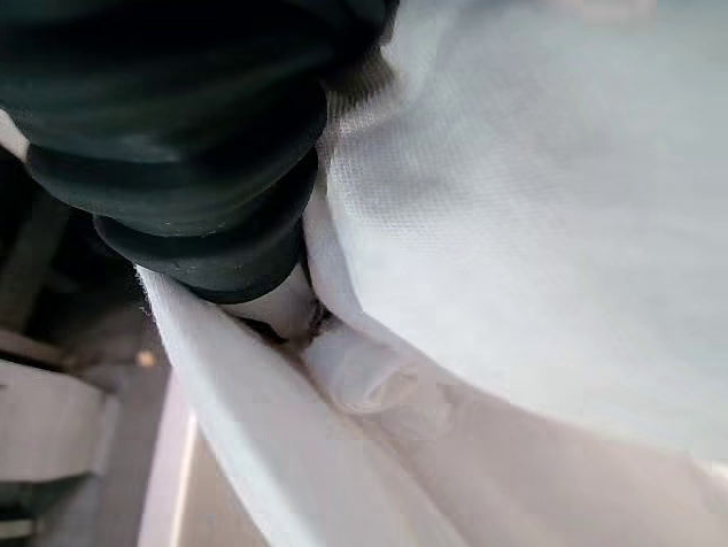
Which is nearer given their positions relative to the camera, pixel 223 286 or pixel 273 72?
pixel 273 72

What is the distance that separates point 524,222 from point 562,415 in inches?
1.97

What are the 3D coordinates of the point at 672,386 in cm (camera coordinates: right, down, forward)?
(5.8, 2.2, 7.0)

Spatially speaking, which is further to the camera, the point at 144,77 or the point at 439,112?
the point at 439,112

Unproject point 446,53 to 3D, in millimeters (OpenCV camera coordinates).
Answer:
(13, -35, 60)

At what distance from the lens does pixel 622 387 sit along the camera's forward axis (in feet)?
0.25

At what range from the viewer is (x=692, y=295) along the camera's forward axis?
2.47 inches

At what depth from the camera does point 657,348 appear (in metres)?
0.07

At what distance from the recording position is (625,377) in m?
0.07

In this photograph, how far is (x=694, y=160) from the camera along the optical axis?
2.33 inches

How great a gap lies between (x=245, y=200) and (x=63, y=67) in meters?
0.03

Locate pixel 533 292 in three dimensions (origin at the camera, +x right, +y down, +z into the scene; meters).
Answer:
(0.032, 0.004, 0.070)

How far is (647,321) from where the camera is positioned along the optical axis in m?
0.07

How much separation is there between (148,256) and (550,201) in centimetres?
6.9

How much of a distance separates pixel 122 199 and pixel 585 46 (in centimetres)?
7.3

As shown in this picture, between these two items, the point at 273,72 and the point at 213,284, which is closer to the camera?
the point at 273,72

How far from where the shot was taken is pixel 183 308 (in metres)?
0.07

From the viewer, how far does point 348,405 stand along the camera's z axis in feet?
0.30

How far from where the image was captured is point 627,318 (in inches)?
2.67
